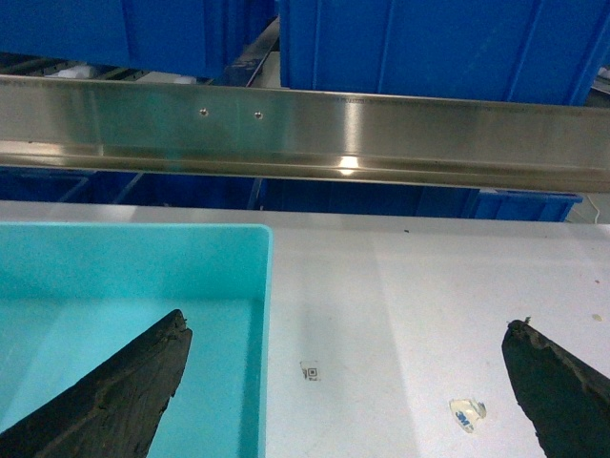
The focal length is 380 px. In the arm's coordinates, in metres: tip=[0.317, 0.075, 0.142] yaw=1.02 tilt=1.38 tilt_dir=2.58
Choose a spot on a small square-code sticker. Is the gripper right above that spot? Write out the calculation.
Small square-code sticker: at (311, 369)
Going straight down, the gripper lands: below the image
Error right in the image ≈ -0.005 m
Error up in the image ≈ 0.123 m
Image right, in the arm's axes = (cos(yaw), sin(yaw)) = (cos(1.02), sin(1.02)) = (0.523, 0.852)
Image up, in the arm's axes = (-sin(yaw), cos(yaw)) = (-0.852, 0.523)
Move = error right · image right + error up · image up = -0.005 · (0.523, 0.852) + 0.123 · (-0.852, 0.523) = (-0.107, 0.060) m
Goal = tip + move = (0.317, 0.075) + (-0.107, 0.060) = (0.210, 0.135) m
Length of the move = √((-0.107)² + 0.060²) = 0.123 m
Lined up (within 0.02 m)? 0.123 ≥ 0.02, so no
